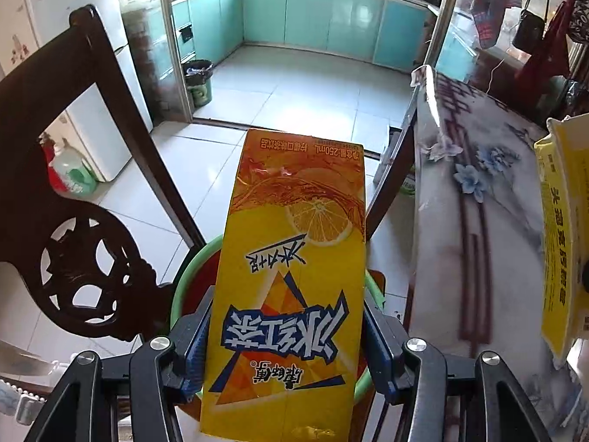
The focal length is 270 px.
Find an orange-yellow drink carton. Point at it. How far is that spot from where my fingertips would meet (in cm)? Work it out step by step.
Where the fingertips would meet: pixel (284, 292), depth: about 13.1 cm
Orange-yellow drink carton: pixel (285, 323), depth: about 9.3 cm
Ahead = object depth - fingertip depth = 9.3 - 13.1 = -3.8 cm
Right of the fingertips: about 0.1 cm
Down from the fingertips: about 0.2 cm
Total distance = sqrt(ahead^2 + right^2 + down^2) = sqrt((-3.8)^2 + 0.1^2 + 0.2^2) = 3.8 cm
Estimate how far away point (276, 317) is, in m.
0.094
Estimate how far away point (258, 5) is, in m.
1.886
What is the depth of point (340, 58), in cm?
216.1
